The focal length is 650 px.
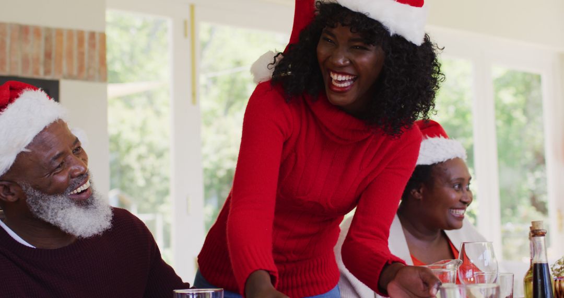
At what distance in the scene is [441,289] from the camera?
3.42 ft

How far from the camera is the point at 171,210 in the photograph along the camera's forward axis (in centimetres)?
411

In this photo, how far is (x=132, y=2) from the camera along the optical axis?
156 inches

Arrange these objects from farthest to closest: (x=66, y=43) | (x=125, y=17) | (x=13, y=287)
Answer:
1. (x=125, y=17)
2. (x=66, y=43)
3. (x=13, y=287)

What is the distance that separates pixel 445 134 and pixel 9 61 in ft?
7.11

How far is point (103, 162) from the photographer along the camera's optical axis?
3.51 m

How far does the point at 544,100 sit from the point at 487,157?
1064 mm

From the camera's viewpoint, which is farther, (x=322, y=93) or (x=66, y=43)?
(x=66, y=43)

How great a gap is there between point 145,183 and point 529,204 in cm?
366

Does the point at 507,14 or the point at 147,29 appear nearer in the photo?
the point at 147,29

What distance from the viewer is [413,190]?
8.84ft

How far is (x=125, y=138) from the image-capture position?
15.5ft

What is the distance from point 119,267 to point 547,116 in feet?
18.0

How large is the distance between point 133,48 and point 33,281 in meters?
2.79

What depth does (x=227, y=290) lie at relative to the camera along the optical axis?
1.78 metres

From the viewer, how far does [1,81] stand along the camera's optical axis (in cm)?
323

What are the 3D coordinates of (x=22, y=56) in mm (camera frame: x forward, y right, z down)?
(3305, -1325, -471)

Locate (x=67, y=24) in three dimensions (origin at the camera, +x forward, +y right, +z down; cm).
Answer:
(346, -115, -66)

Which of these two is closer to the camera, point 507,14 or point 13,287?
point 13,287

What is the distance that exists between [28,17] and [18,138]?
1.88 meters

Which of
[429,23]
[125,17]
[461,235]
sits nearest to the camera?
[461,235]

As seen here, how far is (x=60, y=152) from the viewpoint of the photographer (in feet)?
5.69

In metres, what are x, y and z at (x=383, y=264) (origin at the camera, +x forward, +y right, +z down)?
(1.56, 0.24, 0.28)
